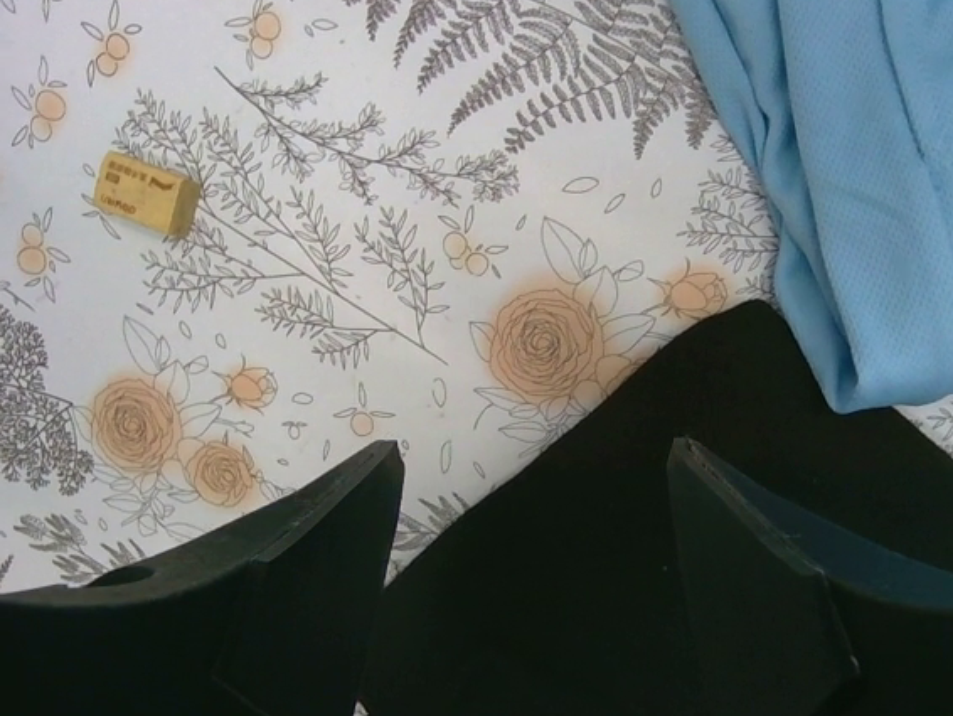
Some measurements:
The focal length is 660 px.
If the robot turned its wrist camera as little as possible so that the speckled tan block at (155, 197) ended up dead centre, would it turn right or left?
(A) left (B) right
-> A
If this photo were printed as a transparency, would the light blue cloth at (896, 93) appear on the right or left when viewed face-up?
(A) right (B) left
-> A
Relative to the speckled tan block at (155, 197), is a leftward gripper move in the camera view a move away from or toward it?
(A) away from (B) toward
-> B
